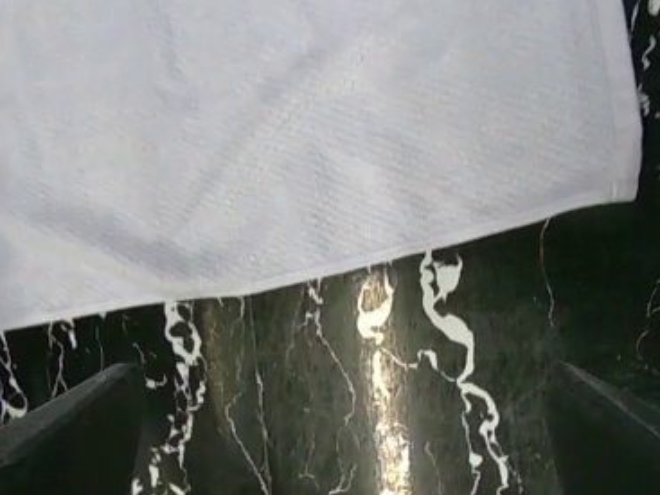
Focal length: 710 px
> How far past the fingertips, in the pointing direction, is the white towel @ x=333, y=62? (in centimeters)
About 26.0 centimeters along the axis.
> I need to line up with the white towel. How far sideways? (in centimeters)
Around 0.7 centimeters left.
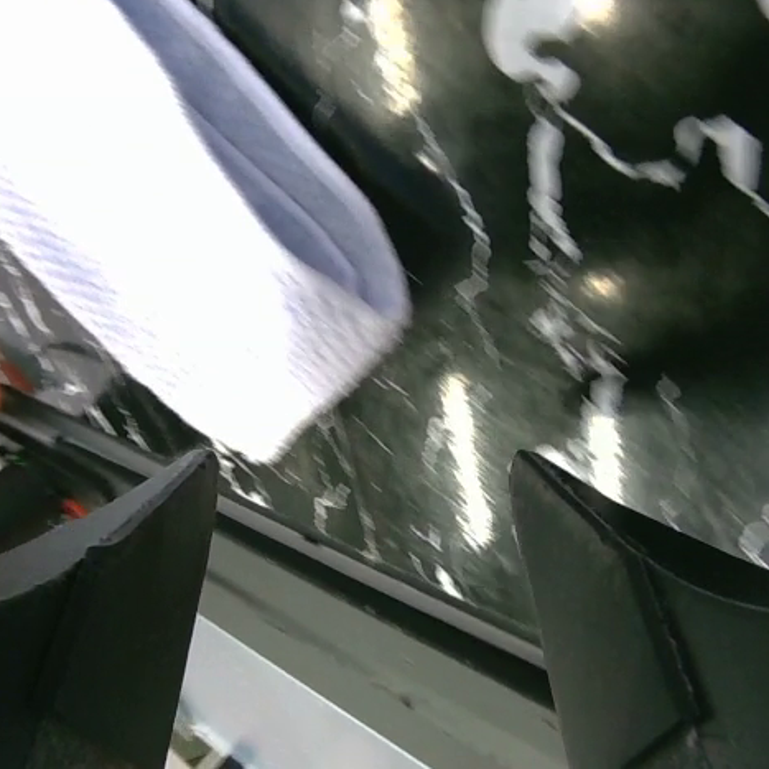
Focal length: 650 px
> How far past the fingertips, in the pointing direction, is the towel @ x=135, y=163? (in centimeters)
About 7.6 centimeters along the axis.
> I need to line up with the towel. How far sideways? (in centimeters)
Around 6.2 centimeters left.
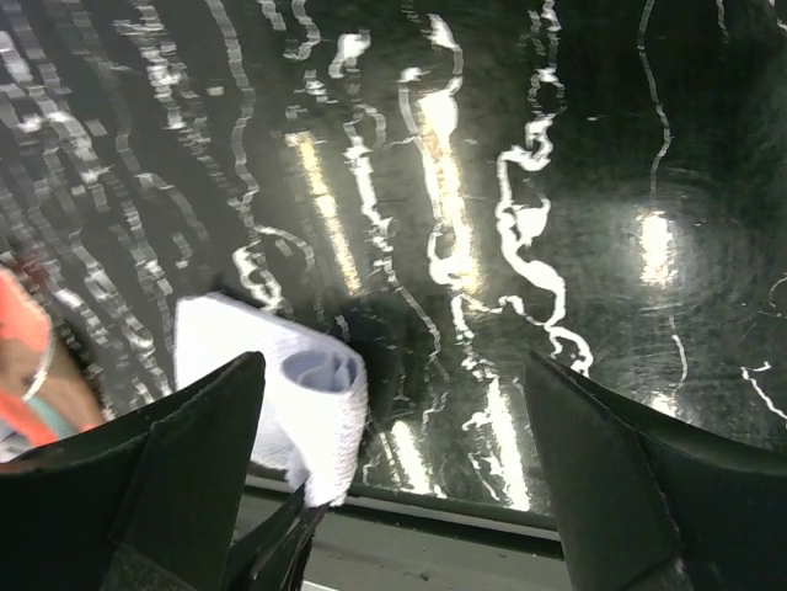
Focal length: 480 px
> How far past the fingertips, in the pointing direction, is the white towel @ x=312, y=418? (in centimeters)
About 5.0 centimeters along the axis.
> I need to line up with the white towel. How far sideways? (in centimeters)
Around 4.9 centimeters left.
